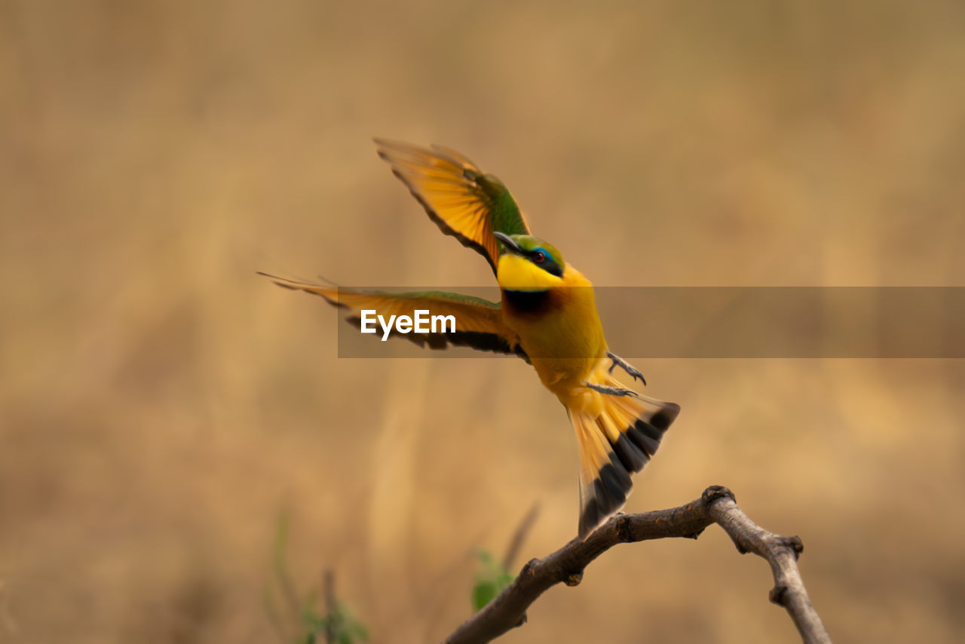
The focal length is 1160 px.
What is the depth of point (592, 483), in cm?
37.3
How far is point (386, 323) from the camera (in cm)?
36.5
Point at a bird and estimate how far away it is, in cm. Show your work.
Position in the image: (524, 320)
Edge pixels: (376, 138), (643, 465)
Apparent span = √((643 − 376)² + (465 − 138)²) = 422 px
Real span ≈ 13.5 cm
Depth = focal length × real span / apparent span = 1160 × 13.5 / 422 = 37.1 cm
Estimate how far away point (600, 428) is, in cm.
38.8
